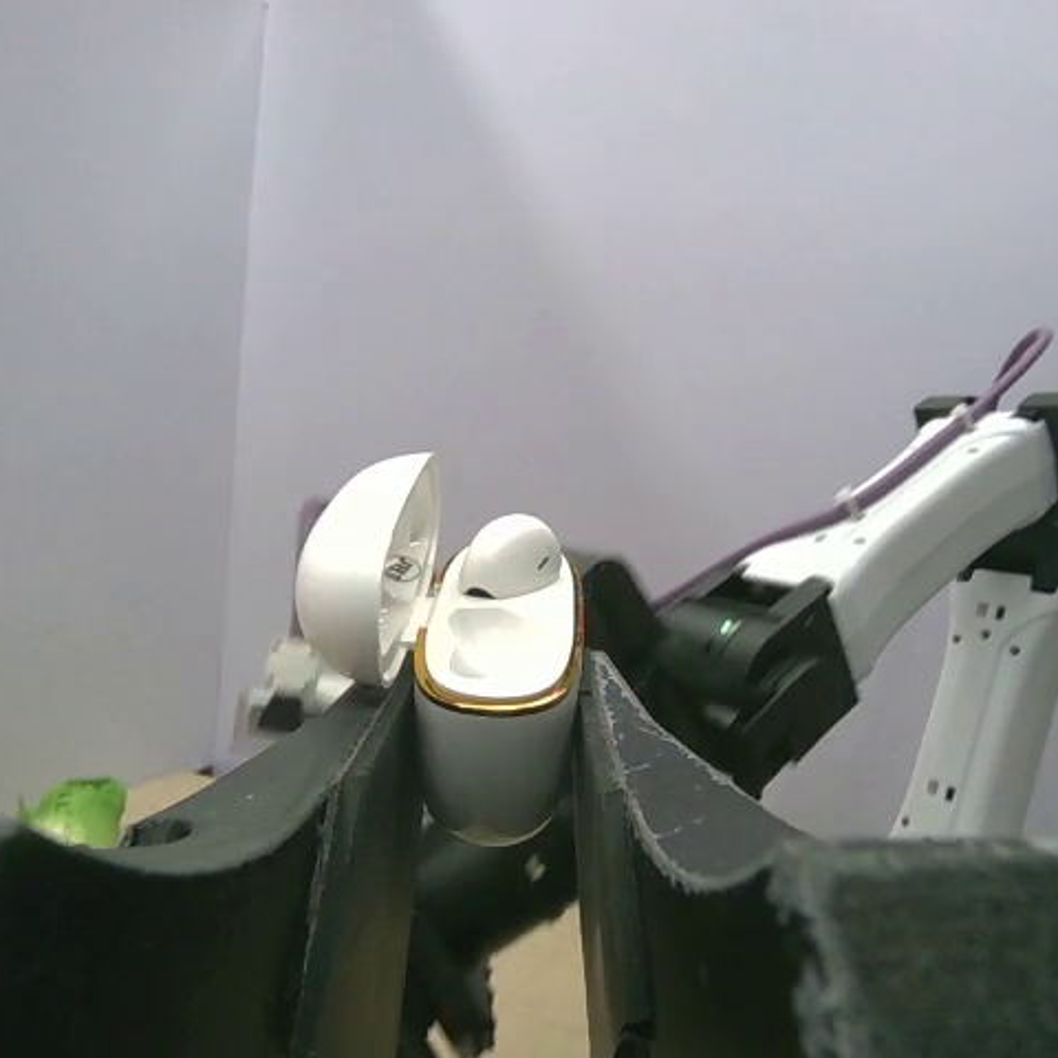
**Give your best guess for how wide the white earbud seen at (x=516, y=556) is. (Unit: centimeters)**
1.5 centimeters, roughly.

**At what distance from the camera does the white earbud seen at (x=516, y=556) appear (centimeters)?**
Depth: 13.2 centimeters.

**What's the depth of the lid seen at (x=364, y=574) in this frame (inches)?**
Somewhere near 4.3 inches.

